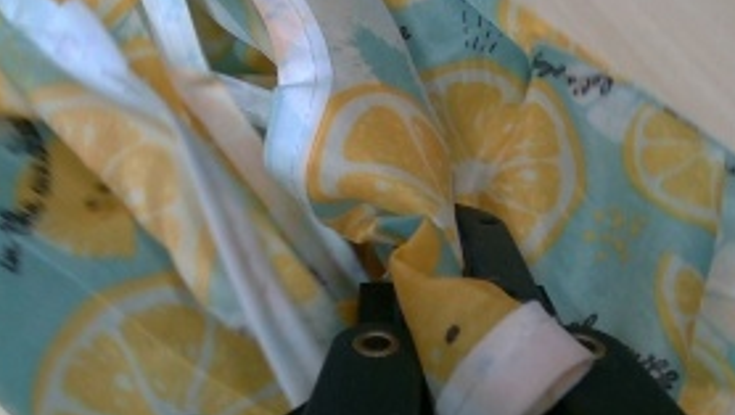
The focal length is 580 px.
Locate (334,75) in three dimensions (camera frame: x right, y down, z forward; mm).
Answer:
(-6, -26, 114)

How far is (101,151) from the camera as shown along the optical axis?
147 mm

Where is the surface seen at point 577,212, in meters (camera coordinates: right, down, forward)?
(0.058, 0.001, 0.155)

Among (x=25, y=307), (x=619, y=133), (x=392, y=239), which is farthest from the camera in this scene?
(x=619, y=133)

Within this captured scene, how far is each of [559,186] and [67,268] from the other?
13.2cm

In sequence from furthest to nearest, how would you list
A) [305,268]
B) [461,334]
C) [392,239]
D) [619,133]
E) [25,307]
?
[619,133] > [25,307] > [305,268] > [392,239] > [461,334]

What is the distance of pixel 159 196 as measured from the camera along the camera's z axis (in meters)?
0.138

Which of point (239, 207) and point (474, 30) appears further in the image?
point (474, 30)

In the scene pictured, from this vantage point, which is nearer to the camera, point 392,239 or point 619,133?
point 392,239

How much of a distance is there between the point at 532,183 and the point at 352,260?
0.066m

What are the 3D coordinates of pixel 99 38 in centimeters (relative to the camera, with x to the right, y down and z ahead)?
(-7.5, -4.7, 16.3)

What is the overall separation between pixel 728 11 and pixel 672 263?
0.102 m

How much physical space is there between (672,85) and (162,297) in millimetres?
163

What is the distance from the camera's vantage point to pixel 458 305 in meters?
0.072

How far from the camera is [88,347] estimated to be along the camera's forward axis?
0.138 m

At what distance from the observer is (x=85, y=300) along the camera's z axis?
0.470ft

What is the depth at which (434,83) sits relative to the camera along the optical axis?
6.77 inches

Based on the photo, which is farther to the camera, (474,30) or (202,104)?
(474,30)

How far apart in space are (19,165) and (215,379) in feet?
0.292

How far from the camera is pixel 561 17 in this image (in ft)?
0.622

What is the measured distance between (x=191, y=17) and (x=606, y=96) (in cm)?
12.5

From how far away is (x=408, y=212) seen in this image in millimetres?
97

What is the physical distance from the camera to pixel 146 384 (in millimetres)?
131
